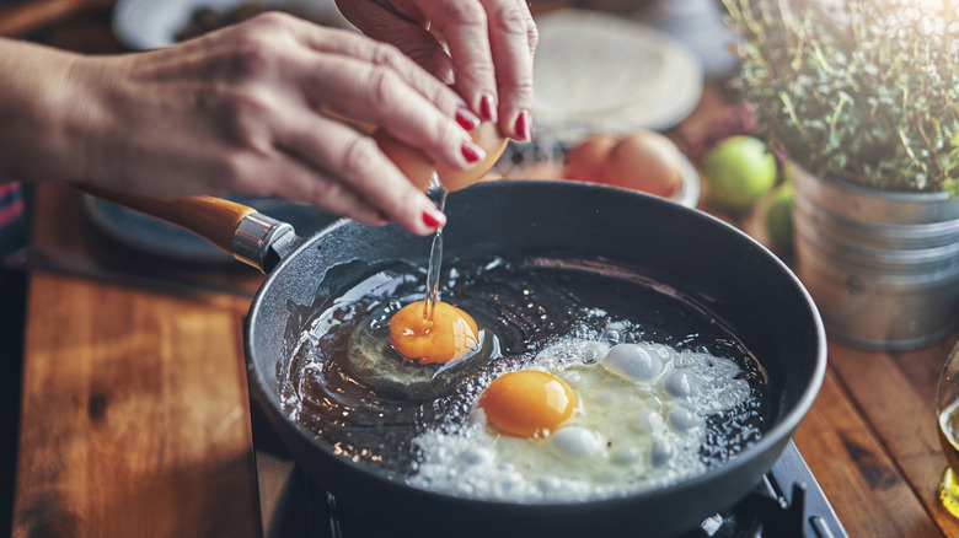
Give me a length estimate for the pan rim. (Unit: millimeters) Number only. 239
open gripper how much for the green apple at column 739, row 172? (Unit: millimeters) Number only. 58
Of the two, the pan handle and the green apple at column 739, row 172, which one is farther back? green apple
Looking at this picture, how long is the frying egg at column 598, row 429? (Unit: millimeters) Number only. 162
